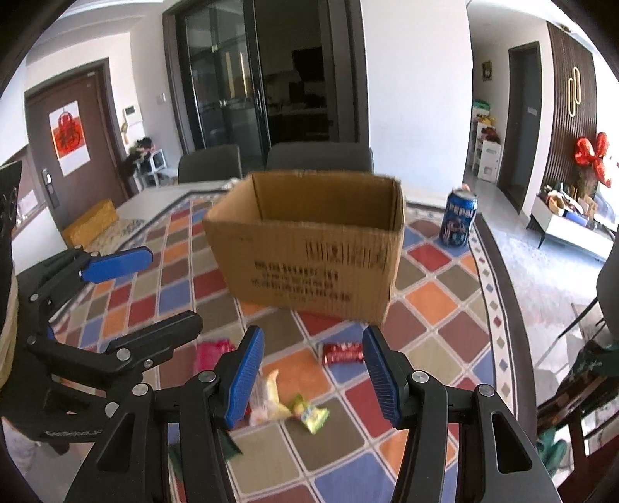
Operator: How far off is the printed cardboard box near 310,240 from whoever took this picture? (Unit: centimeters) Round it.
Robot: The depth is 24 cm.
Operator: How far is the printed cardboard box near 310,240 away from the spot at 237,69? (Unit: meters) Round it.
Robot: 1.80 m or so.
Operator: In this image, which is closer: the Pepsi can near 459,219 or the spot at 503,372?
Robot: The spot at 503,372, I think.
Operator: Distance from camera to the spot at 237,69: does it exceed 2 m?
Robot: no
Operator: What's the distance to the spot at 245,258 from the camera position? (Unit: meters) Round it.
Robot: The camera is 0.28 m from the spot at 245,258.
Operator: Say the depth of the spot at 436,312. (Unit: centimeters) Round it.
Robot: 31 cm.
